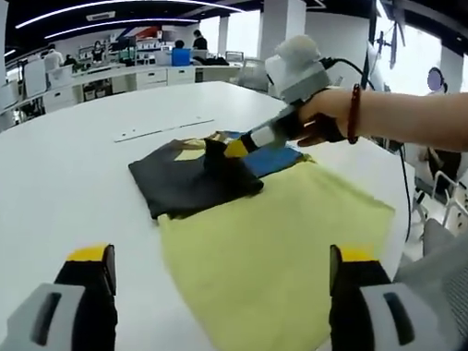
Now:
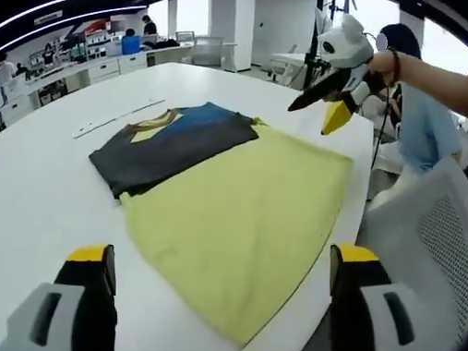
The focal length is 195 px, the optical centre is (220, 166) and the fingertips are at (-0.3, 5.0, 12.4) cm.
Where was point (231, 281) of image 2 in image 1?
[261, 327]
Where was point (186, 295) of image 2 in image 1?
[215, 338]
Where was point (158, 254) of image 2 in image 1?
[191, 289]
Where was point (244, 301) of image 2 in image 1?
[269, 348]
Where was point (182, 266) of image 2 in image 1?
[213, 305]
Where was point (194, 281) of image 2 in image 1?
[223, 322]
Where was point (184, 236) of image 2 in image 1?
[221, 273]
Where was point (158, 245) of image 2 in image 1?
[192, 278]
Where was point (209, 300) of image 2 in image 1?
[234, 343]
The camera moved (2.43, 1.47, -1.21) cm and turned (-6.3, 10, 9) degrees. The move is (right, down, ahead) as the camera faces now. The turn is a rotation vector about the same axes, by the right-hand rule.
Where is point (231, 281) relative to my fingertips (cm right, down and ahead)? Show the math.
Same point in image 1: (261, 327)
Lens distortion: too large to triangulate
Depth by eye ≈ 16.8 cm
Right of the camera ≈ 1.1 cm
Down from the camera ≈ 11.3 cm
From the fingertips = (right, down, depth) - fingertips = (1.1, 11.3, 16.8) - (-0.3, 5.0, 12.4) = (1.4, 6.3, 4.4) cm
Between the fingers? no
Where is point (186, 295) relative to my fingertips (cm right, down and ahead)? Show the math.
Same point in image 1: (215, 338)
Lens distortion: too large to triangulate
Depth by eye ≈ 15.5 cm
Right of the camera ≈ -3.2 cm
Down from the camera ≈ 12.3 cm
From the fingertips = (right, down, depth) - fingertips = (-3.2, 12.3, 15.5) - (-0.3, 5.0, 12.4) = (-2.9, 7.3, 3.1) cm
Between the fingers? no
